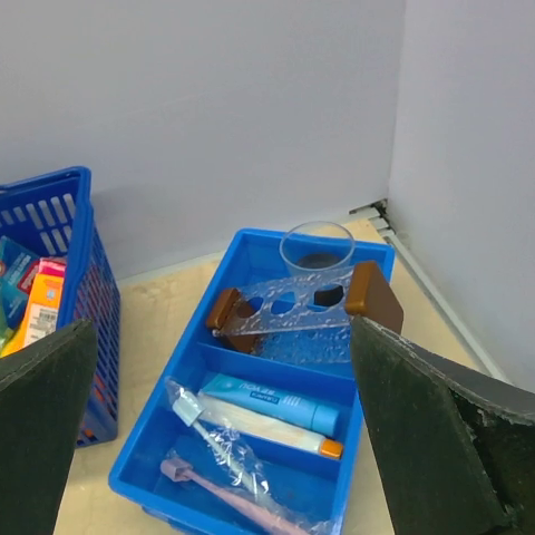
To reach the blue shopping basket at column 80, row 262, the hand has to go left.
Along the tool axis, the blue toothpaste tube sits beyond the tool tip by 0.109 m.
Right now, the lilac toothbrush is 0.295 m from the gripper tips.
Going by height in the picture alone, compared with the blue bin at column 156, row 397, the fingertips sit higher.
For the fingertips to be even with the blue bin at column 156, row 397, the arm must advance 0.100 m.
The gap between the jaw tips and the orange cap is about 0.315 m.
